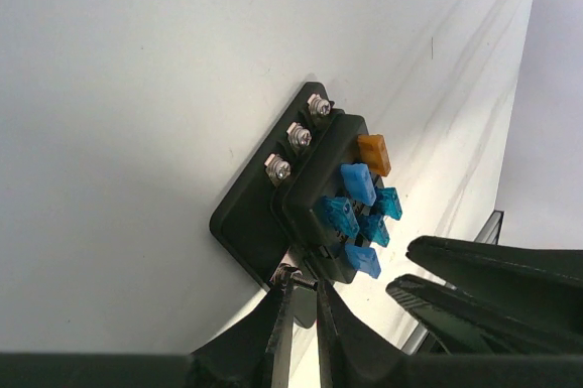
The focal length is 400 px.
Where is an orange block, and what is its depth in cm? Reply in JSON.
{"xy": [372, 148], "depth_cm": 14.3}
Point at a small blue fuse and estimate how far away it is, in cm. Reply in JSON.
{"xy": [372, 225], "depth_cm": 15.6}
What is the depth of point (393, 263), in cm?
27.8
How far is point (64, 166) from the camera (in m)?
0.085
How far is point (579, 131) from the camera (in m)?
0.517
